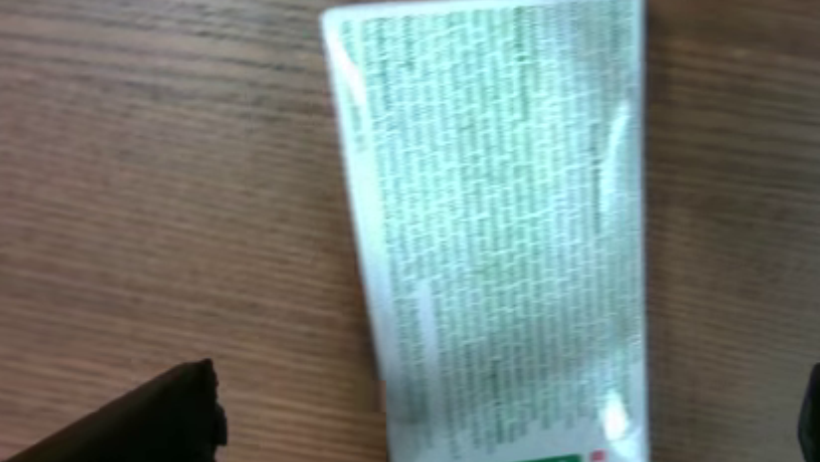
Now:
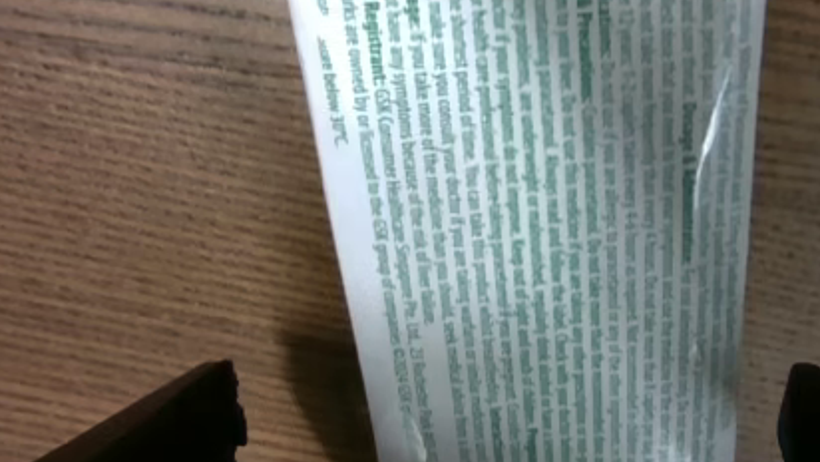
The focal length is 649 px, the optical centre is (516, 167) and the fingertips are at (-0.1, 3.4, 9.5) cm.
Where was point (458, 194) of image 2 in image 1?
[441, 186]
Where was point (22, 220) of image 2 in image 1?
[101, 224]
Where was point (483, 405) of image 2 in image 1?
[460, 341]
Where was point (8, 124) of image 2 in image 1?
[98, 150]
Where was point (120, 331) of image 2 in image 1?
[172, 315]
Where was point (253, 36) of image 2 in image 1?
[288, 83]
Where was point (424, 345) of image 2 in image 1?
[418, 296]
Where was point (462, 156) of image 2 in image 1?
[443, 160]
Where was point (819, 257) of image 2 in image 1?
[712, 245]
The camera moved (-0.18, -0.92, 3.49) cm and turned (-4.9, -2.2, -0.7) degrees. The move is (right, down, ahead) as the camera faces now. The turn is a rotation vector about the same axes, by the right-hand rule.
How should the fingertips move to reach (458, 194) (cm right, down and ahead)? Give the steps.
Same point in image 1: (441, 186)
Lens distortion: small
Corrected for the turn = (441, 186) rotated by (4.9, 2.2, 0.7) degrees = (466, 130)
Disparity in y = 130 - 194 = -64 px
Pixels from centre = 130 - 167 = -37 px
Depth = (focal length × move down - pixels from centre × move ahead) / disparity = (649 × (-0.92) - (-37) × 3.49) / (-64) = (-597.08 - (-129.13)) / (-64) = -467.95 / (-64) = 7.3 cm
Right of the camera = (x - centre x) × depth / focal length = (458 - 516) × 7.3 / 649 = -0.7 cm
Down from the camera = (y - centre y) × depth / focal length = (194 - 167) × 7.3 / 649 = 0.3 cm
From the fingertips = (right, down, depth) - fingertips = (-0.7, 0.3, 7.3) - (-0.1, 3.4, 9.5) = (-0.6, -3.1, -2.2) cm
If I closed now, would that point be between the fingertips? no
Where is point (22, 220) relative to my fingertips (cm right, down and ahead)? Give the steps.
Same point in image 1: (101, 224)
Lens distortion: small
Corrected for the turn = (101, 224) rotated by (4.9, 2.2, 0.7) degrees = (136, 163)
Disparity in x = 136 - 22 = 114 px
Pixels from centre = 136 - 516 = -380 px
Depth = (focal length × move right - pixels from centre × move ahead) / disparity = (649 × (-0.18) - (-380) × 3.49) / 114 = (-116.82 - (-1326.2)) / 114 = 1209.38 / 114 = 10.6 cm
Right of the camera = (x - centre x) × depth / focal length = (22 - 516) × 10.6 / 649 = -8.1 cm
Down from the camera = (y - centre y) × depth / focal length = (220 - 167) × 10.6 / 649 = 0.9 cm
From the fingertips = (right, down, depth) - fingertips = (-8.1, 0.9, 10.6) - (-0.1, 3.4, 9.5) = (-8.0, -2.5, 1.1) cm
If I closed now, would that point be between the fingertips? no
